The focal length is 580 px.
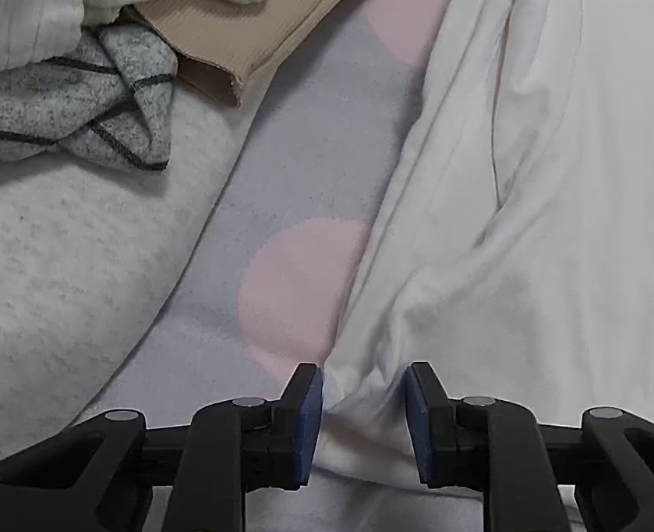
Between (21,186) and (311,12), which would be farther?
(311,12)

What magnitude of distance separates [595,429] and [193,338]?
0.14 meters

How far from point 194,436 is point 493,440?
0.163ft

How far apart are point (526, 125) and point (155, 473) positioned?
169mm

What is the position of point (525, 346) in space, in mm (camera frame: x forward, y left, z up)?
(184, -66, -27)

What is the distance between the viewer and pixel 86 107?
158 mm

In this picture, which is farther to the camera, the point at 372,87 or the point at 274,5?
the point at 372,87

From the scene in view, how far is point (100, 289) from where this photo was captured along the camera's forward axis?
168 millimetres

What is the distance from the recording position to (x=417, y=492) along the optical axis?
187 mm

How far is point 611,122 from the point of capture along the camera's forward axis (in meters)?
0.22

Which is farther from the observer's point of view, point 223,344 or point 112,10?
point 223,344

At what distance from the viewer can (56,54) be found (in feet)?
0.47

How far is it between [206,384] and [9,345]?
0.07 m

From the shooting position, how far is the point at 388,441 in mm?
171

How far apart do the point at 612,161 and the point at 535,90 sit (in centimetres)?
4.5

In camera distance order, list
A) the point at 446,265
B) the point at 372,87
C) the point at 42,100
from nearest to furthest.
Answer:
the point at 42,100, the point at 446,265, the point at 372,87

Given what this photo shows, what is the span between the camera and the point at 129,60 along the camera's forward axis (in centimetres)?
16.0

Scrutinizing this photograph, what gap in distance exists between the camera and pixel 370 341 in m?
0.17

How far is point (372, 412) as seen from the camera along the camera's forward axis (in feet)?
0.54

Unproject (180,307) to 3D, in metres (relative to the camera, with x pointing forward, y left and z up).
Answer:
(0.198, 0.051, -0.015)

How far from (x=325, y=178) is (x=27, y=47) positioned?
0.12 meters

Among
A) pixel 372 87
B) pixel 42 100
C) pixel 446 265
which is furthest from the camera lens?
pixel 372 87

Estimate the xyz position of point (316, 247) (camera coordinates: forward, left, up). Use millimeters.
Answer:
(211, 4, 7)
